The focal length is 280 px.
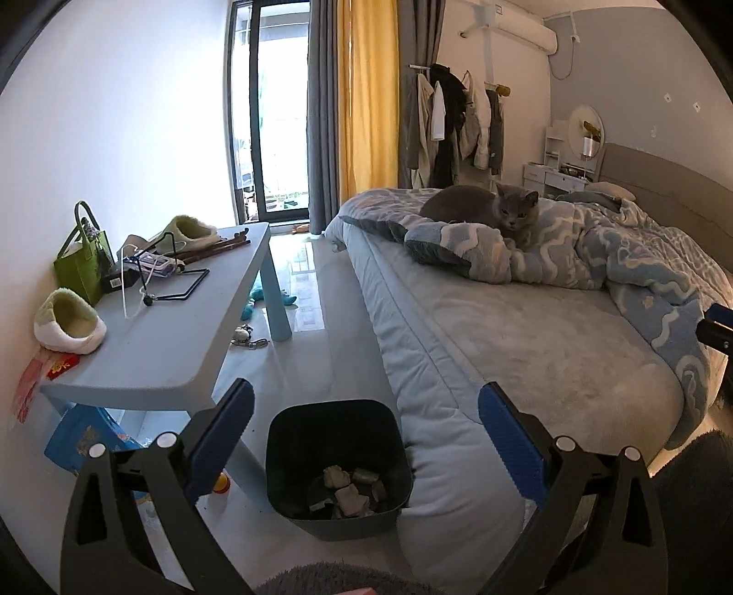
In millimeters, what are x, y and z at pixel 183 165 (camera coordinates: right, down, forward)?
(-985, -751, 1167)

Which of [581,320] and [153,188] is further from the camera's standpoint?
[153,188]

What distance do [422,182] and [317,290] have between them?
111.2cm

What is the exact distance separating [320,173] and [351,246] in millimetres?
1036

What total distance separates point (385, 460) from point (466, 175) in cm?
228.7

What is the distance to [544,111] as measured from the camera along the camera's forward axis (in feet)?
6.104

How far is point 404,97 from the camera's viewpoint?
1601 millimetres

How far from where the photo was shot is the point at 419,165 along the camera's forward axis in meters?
1.772

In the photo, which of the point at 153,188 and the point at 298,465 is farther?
the point at 153,188

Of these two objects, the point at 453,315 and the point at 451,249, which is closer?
the point at 453,315

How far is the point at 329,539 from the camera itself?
1.405ft

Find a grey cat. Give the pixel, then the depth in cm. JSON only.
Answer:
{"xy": [481, 213], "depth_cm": 60.1}

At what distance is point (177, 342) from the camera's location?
0.356 metres

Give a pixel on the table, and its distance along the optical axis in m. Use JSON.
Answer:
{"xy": [183, 339], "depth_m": 0.361}

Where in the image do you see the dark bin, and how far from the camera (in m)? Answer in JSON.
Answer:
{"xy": [339, 462], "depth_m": 0.589}

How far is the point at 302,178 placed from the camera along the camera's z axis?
2237mm

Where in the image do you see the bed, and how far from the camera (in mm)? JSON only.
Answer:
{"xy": [527, 366], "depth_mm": 313}

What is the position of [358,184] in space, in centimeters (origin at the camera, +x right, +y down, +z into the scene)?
(-4.0, -88.2, 195.1)

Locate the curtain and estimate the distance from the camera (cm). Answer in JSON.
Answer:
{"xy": [367, 105], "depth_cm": 162.9}

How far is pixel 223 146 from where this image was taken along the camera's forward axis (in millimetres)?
1775

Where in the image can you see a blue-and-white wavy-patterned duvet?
(619, 256)

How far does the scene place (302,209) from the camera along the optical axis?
7.774 ft

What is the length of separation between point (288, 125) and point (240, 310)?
6.941ft
